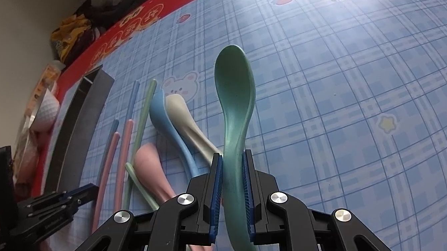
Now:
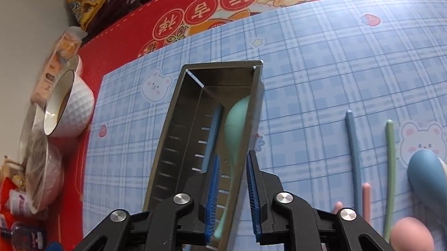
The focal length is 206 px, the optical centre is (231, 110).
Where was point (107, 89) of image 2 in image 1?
[67, 98]
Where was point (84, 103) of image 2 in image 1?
[51, 108]
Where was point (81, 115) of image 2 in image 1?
[49, 115]
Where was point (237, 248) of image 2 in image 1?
[85, 166]
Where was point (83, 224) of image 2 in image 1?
[42, 184]
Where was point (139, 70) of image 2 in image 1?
hidden
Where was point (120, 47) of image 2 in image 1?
[77, 72]
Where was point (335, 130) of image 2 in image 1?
[130, 93]
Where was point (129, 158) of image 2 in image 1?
hidden
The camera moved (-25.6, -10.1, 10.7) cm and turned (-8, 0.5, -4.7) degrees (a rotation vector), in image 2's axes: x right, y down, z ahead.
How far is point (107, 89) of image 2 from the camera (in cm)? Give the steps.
In image 1: (67, 98)
Lens distortion: too large to triangulate
Depth ≈ 35.8 cm
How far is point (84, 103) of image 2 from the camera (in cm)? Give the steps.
In image 1: (51, 108)
Lens distortion: too large to triangulate
Depth ≈ 32.4 cm
